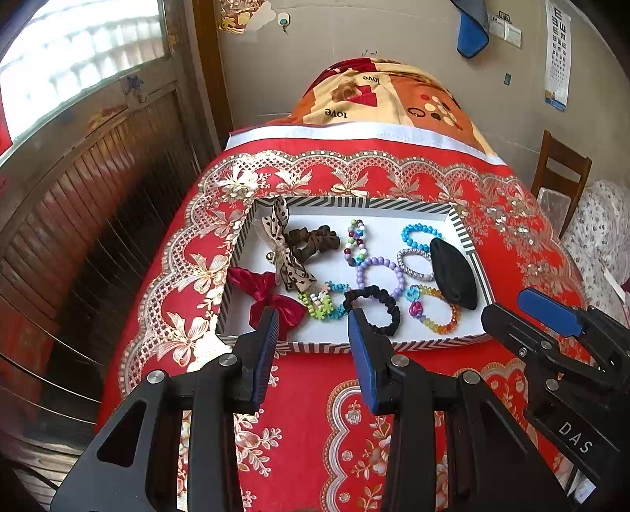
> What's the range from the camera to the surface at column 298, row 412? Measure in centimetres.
Maybe 21.2 cm.
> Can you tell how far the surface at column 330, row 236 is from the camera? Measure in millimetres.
It's about 338 mm away.
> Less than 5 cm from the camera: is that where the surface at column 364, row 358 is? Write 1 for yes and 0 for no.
0
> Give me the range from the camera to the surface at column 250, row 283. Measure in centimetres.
Its depth is about 28.1 cm.
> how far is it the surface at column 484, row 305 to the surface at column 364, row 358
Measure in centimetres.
It's about 27.0 cm.
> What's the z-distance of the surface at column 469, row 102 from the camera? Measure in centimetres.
61.5 cm, roughly.
